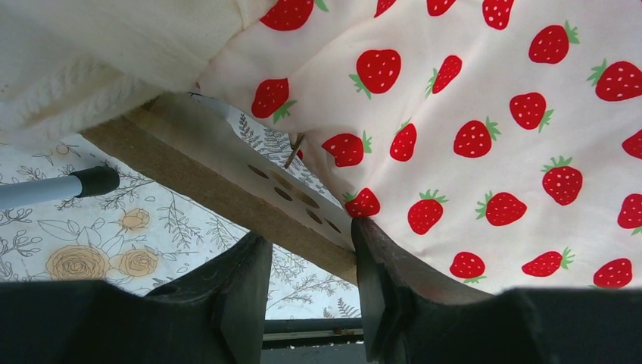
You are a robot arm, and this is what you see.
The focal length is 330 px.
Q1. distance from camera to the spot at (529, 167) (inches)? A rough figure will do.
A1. 6 in

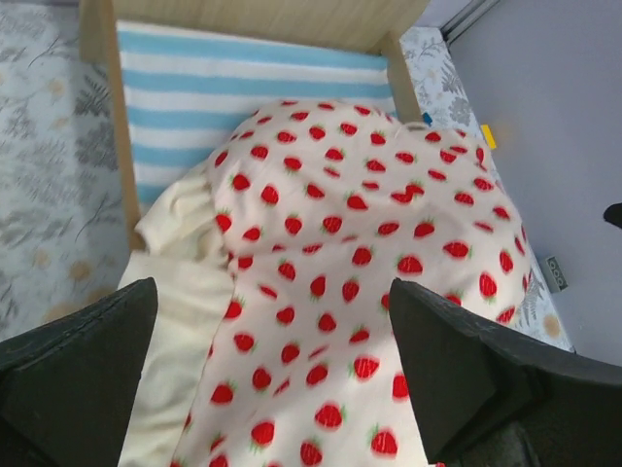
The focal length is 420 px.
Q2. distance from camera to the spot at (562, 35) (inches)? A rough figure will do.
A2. 28 in

